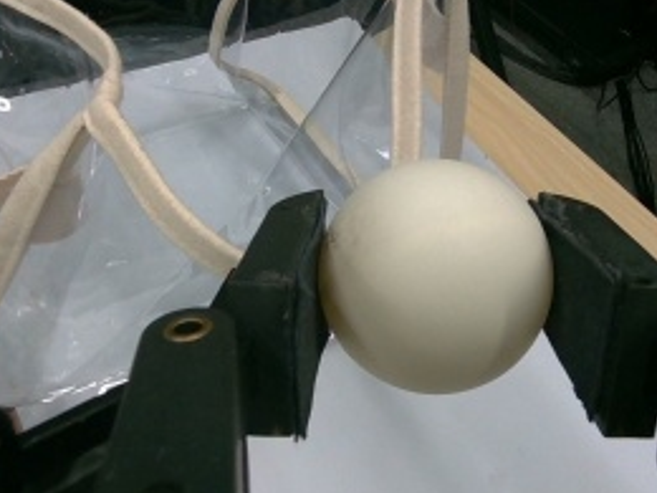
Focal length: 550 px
Sorting the image centre and the white ball by x descending, which comes first, the centre or the object?
Answer: the object
Would the white ball get closer to the centre if the camera's view shifted right?
Answer: yes
